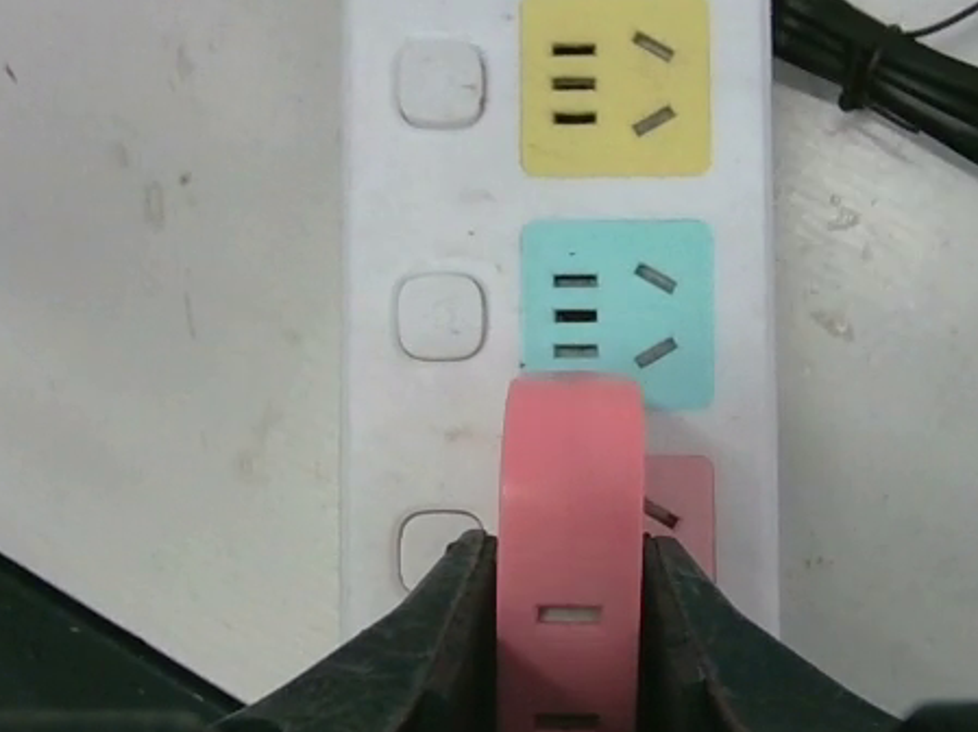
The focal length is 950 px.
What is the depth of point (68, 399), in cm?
25.5
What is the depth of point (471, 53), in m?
0.167
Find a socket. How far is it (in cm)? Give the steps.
Location: (615, 271)
Endpoints: (521, 315), (713, 315)
Span in the image = 713 - 521 = 192 px
True span ~ 3.4 cm
Distance = focal length * true span / span in the image = 950 * 3.4 / 192 = 16.8 cm
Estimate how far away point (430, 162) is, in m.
0.168
